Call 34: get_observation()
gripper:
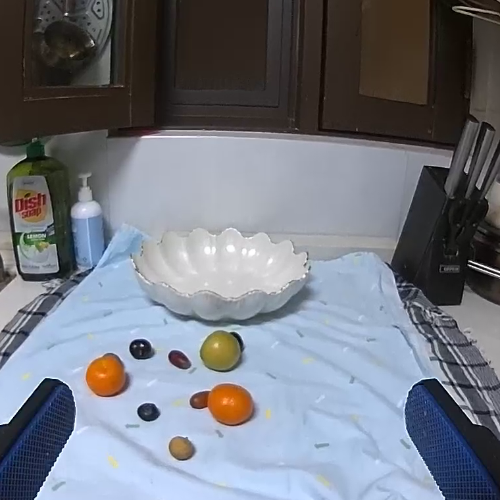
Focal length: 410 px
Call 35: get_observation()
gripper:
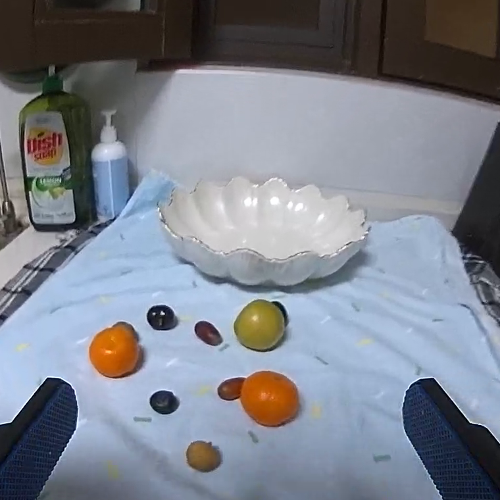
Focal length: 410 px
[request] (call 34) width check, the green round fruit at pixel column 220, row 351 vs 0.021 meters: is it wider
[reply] Yes.
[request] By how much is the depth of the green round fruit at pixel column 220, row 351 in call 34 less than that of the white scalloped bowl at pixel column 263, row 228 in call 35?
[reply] 0.168 meters.
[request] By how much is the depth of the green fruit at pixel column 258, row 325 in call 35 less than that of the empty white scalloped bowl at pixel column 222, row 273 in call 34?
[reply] 0.360 meters.
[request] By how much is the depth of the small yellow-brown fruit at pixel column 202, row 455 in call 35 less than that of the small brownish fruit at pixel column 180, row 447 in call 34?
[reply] 0.081 meters.
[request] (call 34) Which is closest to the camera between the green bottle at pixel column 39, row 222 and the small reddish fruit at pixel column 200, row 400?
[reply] The small reddish fruit.
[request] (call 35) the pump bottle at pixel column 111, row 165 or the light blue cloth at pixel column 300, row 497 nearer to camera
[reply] The light blue cloth.
